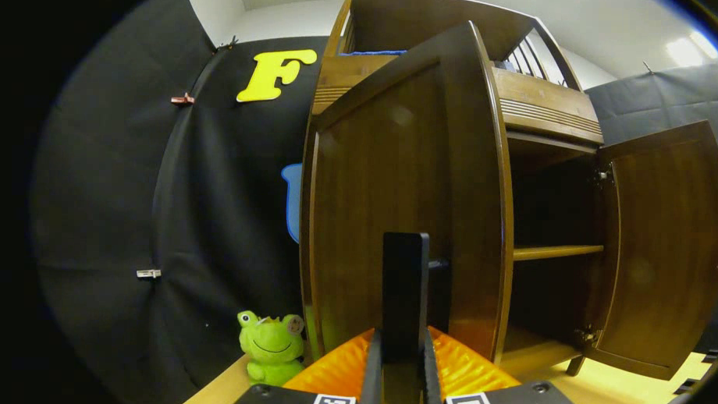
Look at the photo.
Query: Does pixel (595, 288) or pixel (216, 160) sit farther from the camera?
Result: Pixel (216, 160)
Query: I'd like the distance from the camera to pixel (431, 230). No need to be exact.
Result: About 16 cm
Query: How far is it from pixel (497, 242) over to pixel (411, 186)? No need to be exact.
Result: About 8 cm
Query: Pixel (407, 285) or pixel (411, 186), which one's closer?
Result: Pixel (407, 285)
